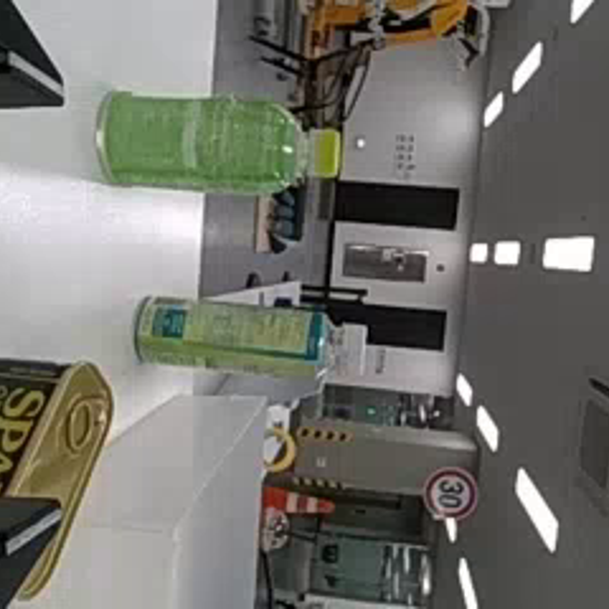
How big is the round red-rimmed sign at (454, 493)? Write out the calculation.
Actual size ≈ 45.2 cm
Edge pixels: (425, 493), (478, 493)
Size in the image = 478 - 425 = 53 px
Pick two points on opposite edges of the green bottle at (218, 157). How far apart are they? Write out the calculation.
Actual size ≈ 5.7 cm
Edge pixels: (216, 192), (222, 101)
Size in the image = √((222 - 216)² + (192 - 101)²) = 91 px
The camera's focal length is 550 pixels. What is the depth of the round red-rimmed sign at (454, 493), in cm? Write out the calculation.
Distance from the camera = focal length · actual size / size in the image = 550 · 45.2 / 53 = 469.1 cm
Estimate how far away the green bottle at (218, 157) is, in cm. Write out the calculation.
Distance from the camera = focal length · actual size / size in the image = 550 · 5.7 / 91 = 34.5 cm
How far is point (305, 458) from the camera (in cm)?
832.9
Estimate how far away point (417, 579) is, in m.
11.127
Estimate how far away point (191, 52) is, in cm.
51.2
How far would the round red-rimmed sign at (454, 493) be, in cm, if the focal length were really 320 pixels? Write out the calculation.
Distance from the camera = focal length · actual size / size in the image = 320 · 45.2 / 53 = 272.9 cm
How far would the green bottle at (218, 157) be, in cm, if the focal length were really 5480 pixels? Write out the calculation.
Distance from the camera = focal length · actual size / size in the image = 5480 · 5.7 / 91 = 343.3 cm
